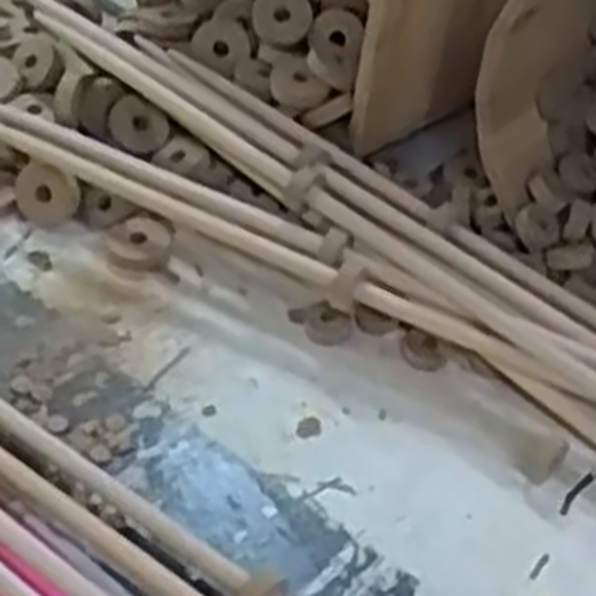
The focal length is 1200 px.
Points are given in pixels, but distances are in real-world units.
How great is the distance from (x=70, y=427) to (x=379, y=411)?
5.87 inches

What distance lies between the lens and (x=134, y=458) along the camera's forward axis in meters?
0.566

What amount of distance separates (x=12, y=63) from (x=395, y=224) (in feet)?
0.849

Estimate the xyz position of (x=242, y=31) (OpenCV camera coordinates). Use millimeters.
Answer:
(-32, -156, 711)

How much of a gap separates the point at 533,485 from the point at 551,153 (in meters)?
0.205

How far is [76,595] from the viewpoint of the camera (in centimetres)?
50.1

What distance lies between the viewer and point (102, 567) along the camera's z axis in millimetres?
517

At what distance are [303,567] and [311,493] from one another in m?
0.039

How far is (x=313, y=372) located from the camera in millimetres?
612

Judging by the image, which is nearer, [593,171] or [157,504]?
[157,504]

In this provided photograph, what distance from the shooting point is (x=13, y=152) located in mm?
678

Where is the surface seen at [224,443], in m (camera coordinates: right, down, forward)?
(-0.034, 0.069, 0.575)

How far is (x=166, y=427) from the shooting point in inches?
22.81

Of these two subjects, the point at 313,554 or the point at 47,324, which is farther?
the point at 47,324

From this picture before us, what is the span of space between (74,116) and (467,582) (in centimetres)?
34.8

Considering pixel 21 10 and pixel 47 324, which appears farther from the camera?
pixel 21 10

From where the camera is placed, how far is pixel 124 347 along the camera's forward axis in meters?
0.620

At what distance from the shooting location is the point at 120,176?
66.8 cm

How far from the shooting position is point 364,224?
62.5 centimetres

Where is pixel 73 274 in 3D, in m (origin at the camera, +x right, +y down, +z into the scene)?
(-0.119, -0.012, 0.652)

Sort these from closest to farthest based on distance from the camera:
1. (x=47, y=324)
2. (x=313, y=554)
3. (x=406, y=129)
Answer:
(x=313, y=554)
(x=47, y=324)
(x=406, y=129)

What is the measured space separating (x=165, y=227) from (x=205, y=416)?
0.129m

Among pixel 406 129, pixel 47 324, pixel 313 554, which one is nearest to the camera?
pixel 313 554
